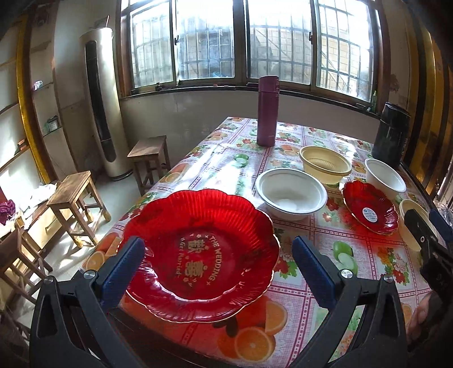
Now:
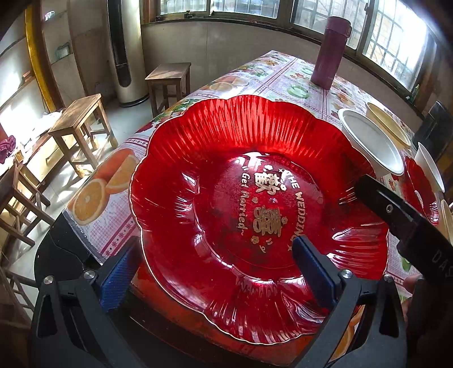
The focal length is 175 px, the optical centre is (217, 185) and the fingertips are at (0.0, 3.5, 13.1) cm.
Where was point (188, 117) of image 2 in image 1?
[143, 215]
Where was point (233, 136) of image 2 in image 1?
[175, 220]
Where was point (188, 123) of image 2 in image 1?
[146, 217]
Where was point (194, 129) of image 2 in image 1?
[150, 220]
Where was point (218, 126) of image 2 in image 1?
[163, 216]
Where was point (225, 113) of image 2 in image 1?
[166, 207]
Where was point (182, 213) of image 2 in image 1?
[144, 268]
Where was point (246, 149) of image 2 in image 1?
[184, 226]
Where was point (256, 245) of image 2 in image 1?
[186, 282]
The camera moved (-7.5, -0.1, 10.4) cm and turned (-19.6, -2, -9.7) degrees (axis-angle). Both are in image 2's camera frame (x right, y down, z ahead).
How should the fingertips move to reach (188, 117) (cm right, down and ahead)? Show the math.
Same point in image 1: (143, 215)
Lens distortion: too large to triangulate
Depth by eye ≈ 13.6 cm
Right of the camera ≈ -2.4 cm
Down from the camera ≈ -5.7 cm
Offset = (right, down, depth) - fingertips = (-2.4, -5.7, 13.6) - (0.0, 3.5, 13.1) = (-2.4, -9.2, 0.5) cm
Would closing now pinch that exact spot? no
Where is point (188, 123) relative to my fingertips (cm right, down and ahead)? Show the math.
Same point in image 1: (146, 217)
Lens distortion: too large to triangulate
Depth by eye ≈ 13.7 cm
Right of the camera ≈ -2.4 cm
Down from the camera ≈ -5.2 cm
Offset = (right, down, depth) - fingertips = (-2.4, -5.2, 13.7) - (0.0, 3.5, 13.1) = (-2.4, -8.7, 0.6) cm
Would closing now pinch that exact spot? no
